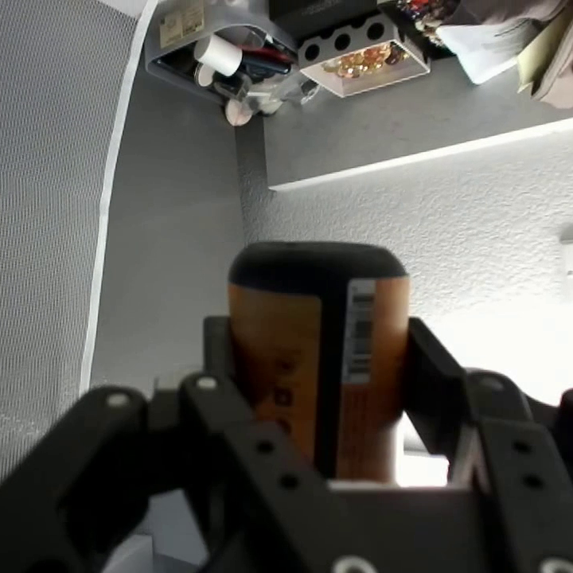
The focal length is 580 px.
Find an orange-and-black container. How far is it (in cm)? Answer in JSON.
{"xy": [317, 293], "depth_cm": 13.3}
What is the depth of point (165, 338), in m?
0.66
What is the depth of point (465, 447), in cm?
10.9
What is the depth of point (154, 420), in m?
0.12
